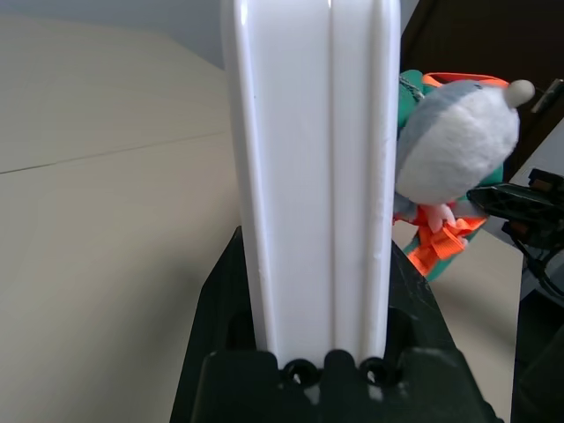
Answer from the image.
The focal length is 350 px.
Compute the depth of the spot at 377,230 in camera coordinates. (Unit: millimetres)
63 mm

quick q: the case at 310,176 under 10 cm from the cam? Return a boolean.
True

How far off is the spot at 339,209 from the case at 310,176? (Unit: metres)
0.008 m

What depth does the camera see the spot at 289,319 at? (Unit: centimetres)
6.8 cm

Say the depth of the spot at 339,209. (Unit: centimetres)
6.2 cm

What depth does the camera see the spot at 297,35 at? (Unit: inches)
2.1 in

